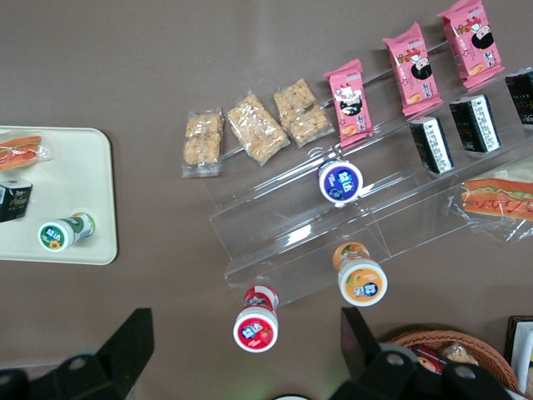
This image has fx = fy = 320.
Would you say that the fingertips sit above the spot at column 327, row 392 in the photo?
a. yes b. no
a
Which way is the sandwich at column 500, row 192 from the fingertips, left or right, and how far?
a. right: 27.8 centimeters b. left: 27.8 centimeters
a
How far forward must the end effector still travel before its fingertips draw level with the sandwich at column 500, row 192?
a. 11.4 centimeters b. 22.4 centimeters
b
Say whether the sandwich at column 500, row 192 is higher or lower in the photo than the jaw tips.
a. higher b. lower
a
